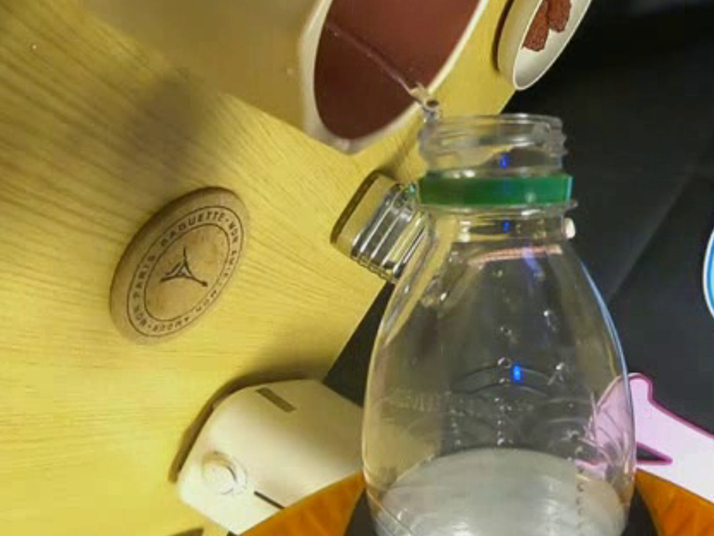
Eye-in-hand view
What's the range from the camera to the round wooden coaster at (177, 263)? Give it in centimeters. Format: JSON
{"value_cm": 29.6}

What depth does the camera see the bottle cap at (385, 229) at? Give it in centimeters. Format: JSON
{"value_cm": 43.4}

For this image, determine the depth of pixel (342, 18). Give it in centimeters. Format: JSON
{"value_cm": 14.4}

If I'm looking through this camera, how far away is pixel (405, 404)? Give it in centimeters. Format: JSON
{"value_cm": 10.7}

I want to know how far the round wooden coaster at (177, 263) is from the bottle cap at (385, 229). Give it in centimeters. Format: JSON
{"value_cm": 18.5}

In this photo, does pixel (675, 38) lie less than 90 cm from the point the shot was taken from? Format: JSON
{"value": true}

